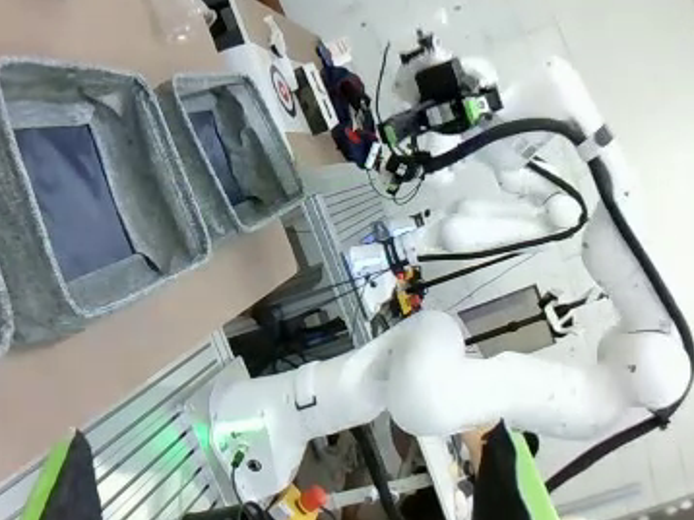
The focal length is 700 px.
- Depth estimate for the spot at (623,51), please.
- Approximately 3296 millimetres.
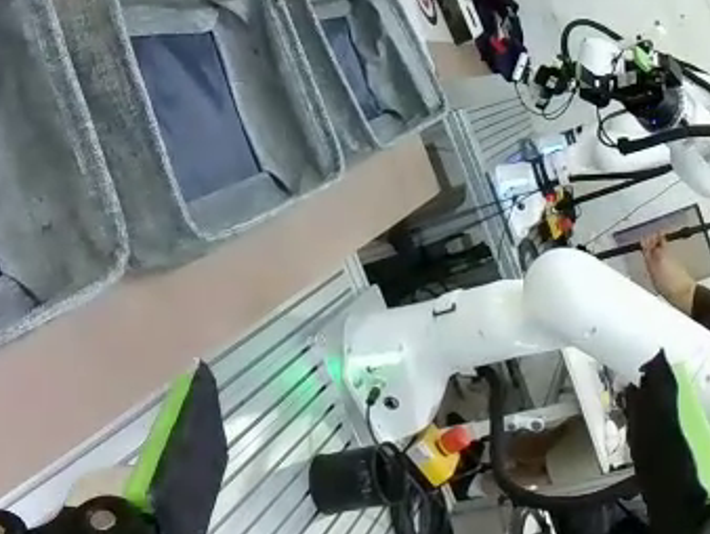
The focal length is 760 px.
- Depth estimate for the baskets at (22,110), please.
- Approximately 458 millimetres.
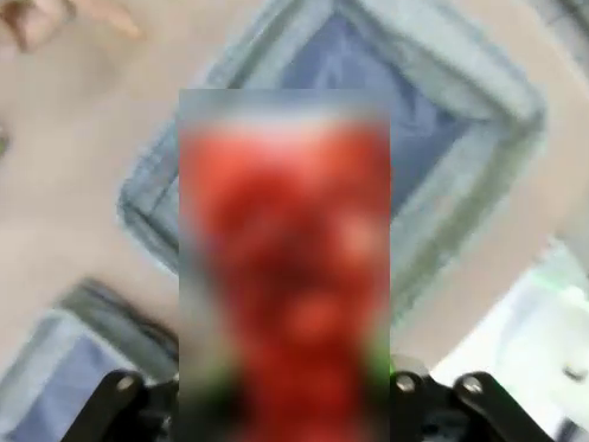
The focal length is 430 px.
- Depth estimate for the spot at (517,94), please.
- Approximately 289 millimetres.
